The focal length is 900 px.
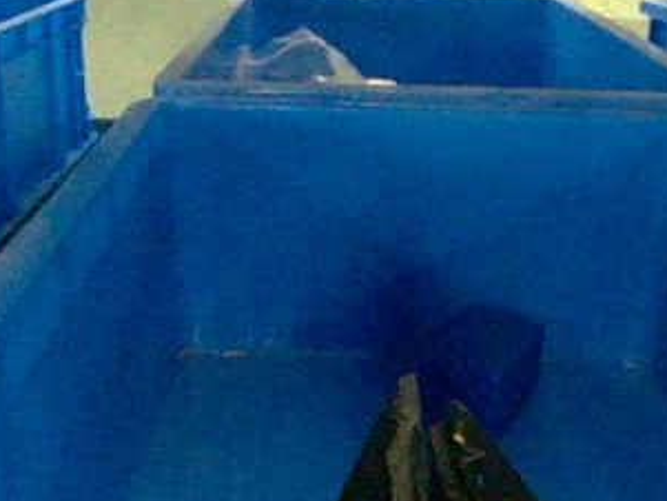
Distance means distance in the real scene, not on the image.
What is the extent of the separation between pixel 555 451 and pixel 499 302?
3.90 inches

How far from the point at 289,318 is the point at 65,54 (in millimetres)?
479

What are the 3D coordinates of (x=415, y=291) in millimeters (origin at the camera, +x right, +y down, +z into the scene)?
(48, 24, 524)

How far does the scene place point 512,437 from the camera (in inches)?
18.56

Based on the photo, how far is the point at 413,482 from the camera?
0.082 m

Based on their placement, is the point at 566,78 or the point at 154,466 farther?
the point at 566,78

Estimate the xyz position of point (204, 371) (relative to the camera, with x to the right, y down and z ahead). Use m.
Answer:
(-0.074, 0.070, 0.518)

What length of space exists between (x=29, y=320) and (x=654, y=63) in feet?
1.648

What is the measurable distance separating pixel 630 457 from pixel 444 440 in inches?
15.78

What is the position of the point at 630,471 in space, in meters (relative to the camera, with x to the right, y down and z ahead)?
(0.149, 0.111, 0.446)

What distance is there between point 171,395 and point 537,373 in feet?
0.673

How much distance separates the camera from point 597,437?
1.540 ft

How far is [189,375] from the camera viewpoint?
0.513 m

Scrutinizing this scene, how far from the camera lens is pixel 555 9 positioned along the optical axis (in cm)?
90.1

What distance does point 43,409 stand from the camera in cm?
28.8

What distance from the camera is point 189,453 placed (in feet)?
1.481

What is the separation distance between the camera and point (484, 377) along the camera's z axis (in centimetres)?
44.7

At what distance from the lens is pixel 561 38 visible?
34.48 inches

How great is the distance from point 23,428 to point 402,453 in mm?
210
